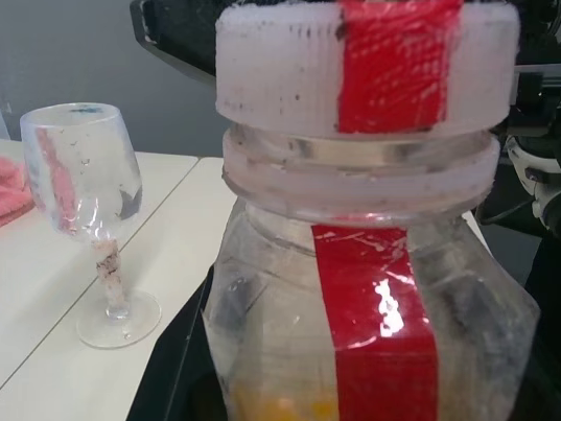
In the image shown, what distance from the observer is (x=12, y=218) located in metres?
0.483

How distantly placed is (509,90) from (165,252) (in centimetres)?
40.2

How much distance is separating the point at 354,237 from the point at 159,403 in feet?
0.118

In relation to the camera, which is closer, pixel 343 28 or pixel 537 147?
pixel 343 28

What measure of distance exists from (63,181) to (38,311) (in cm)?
16.3

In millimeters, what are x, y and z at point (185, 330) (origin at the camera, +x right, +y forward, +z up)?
(-16, 68, -20)

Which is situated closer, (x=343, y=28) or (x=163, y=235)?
(x=343, y=28)

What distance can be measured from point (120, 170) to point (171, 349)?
218 millimetres

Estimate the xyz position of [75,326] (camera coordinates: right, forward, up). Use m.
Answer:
(-0.166, 0.336, -0.094)

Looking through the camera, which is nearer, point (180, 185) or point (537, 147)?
point (537, 147)

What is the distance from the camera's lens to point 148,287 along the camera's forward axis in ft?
1.243

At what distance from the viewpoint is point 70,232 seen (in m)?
0.269

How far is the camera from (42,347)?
31.7cm

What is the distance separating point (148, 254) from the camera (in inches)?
16.66

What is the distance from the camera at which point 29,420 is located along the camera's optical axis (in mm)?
265

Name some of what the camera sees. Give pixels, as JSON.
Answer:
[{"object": "wine glass", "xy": [82, 191]}]

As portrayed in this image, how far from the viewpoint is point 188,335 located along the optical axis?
0.219 ft

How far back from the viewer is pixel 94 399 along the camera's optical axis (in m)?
0.278
